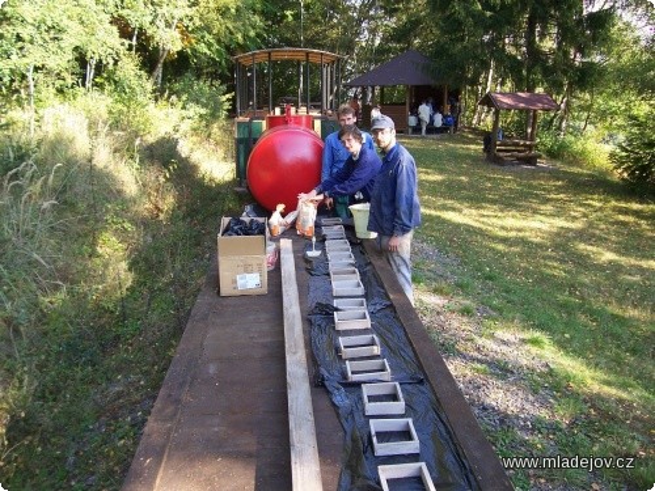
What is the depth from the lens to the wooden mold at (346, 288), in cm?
423.0
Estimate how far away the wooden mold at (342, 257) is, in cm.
494.1
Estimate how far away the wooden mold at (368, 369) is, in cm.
314.8
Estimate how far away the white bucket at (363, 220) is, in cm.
548.4
